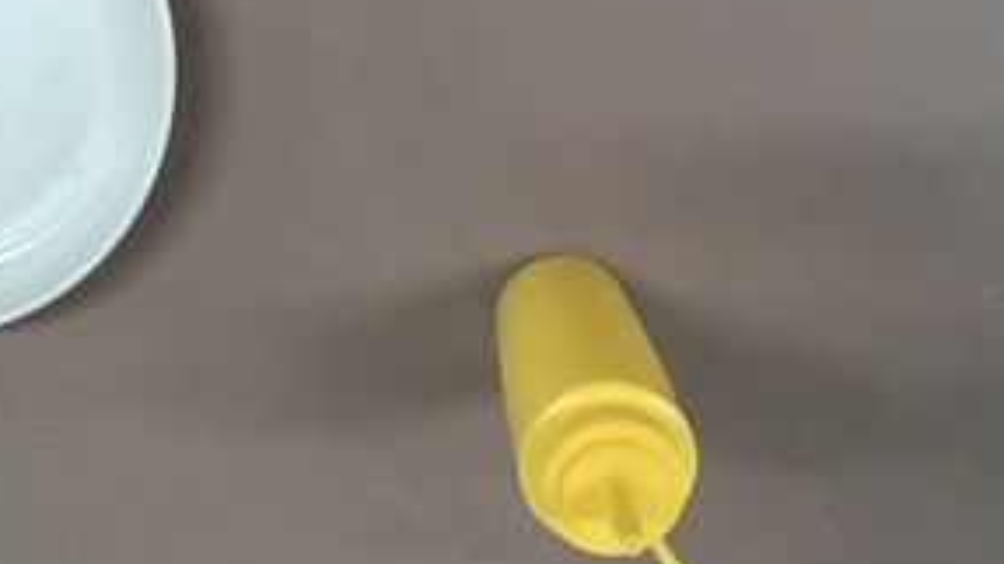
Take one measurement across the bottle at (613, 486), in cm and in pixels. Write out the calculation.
Real size: about 4.6 cm
Edges: (537, 514), (698, 455)
Size in the image = sqrt((698 - 537)^2 + (514 - 455)^2) = 171 px
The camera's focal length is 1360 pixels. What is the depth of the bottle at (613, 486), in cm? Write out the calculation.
Depth = focal length * real size / size in the image = 1360 * 4.6 / 171 = 36.6 cm
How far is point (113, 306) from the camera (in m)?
0.494
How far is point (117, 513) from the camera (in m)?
0.516
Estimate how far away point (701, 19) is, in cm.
46.5
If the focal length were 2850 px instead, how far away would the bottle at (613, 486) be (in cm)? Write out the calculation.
Depth = focal length * real size / size in the image = 2850 * 4.6 / 171 = 76.7 cm
